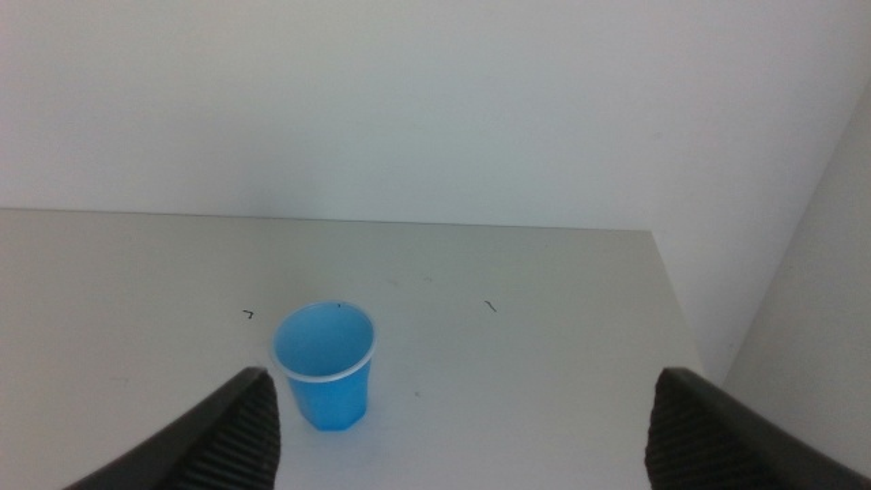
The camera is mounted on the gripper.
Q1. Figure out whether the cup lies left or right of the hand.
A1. Left.

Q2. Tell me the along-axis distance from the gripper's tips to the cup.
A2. 11.8 inches.

